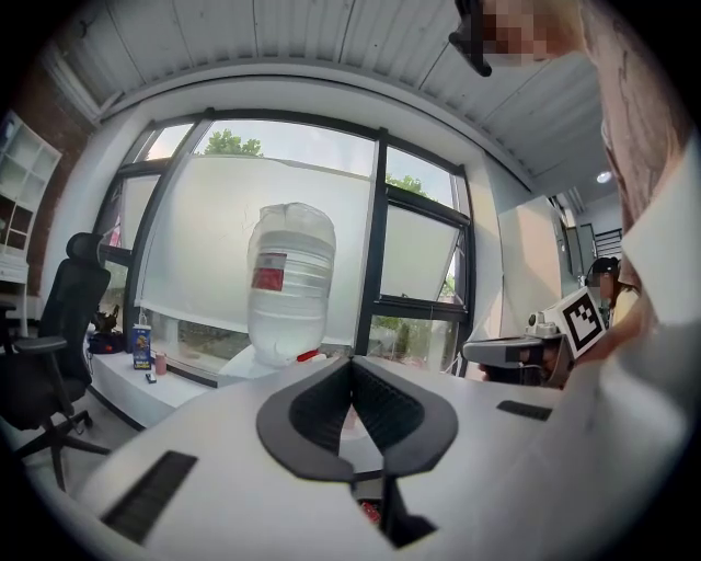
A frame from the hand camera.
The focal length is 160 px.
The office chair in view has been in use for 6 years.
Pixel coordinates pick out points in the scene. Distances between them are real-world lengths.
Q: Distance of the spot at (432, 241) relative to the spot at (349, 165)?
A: 90 centimeters
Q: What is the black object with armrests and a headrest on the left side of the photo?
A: It is an office chair.
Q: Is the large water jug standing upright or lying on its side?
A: Upside down or upright, not lying down
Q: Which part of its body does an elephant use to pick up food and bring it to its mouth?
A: An elephant uses its trunk to pick up food and bring it to its mouth.
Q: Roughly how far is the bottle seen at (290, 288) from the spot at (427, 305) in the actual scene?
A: 99 centimeters
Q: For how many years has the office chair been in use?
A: The office chair has been in use for 6 years.
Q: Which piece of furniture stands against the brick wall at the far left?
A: A white shelving unit stands next to the brick wall.
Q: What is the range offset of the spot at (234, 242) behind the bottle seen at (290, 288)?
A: 51 centimeters
